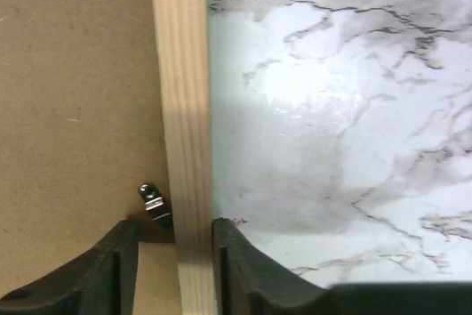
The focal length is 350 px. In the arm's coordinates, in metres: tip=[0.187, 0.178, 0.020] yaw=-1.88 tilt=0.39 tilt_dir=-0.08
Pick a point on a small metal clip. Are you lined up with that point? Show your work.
Small metal clip: pixel (158, 210)
Going straight down, the gripper lands at: (175, 226)
Gap right in the image ≈ -0.007 m
Gap up in the image ≈ 0.007 m
Image right, in the arm's axes = (cos(yaw), sin(yaw)) = (cos(-1.88), sin(-1.88)) = (-0.304, -0.953)
Image up, in the arm's axes = (-sin(yaw), cos(yaw)) = (0.953, -0.304)
Move = gap right × image right + gap up × image up = -0.007 × (-0.304, -0.953) + 0.007 × (0.953, -0.304) = (0.009, 0.005) m
Goal = tip + move = (0.187, 0.178) + (0.009, 0.005) = (0.196, 0.183) m
Distance to move = √(0.009² + 0.005²) = 0.010 m
Lined up (within 0.02 m)? 0.010 < 0.02, so yes
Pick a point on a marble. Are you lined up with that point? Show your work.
Marble: pixel (340, 63)
Going straight down, the gripper lands at: (175, 226)
Gap right in the image ≈ 0.059 m
Gap up in the image ≈ 0.066 m
Image right, in the arm's axes = (cos(yaw), sin(yaw)) = (cos(-1.88), sin(-1.88)) = (-0.304, -0.953)
Image up, in the arm's axes = (-sin(yaw), cos(yaw)) = (0.953, -0.304)
Move = gap right × image right + gap up × image up = 0.059 × (-0.304, -0.953) + 0.066 × (0.953, -0.304) = (0.045, -0.076) m
Goal = tip + move = (0.187, 0.178) + (0.045, -0.076) = (0.232, 0.102) m
Distance to move = √(0.045² + (-0.076)²) = 0.088 m
Lined up (within 0.02 m)? 0.088 ≥ 0.02, so no
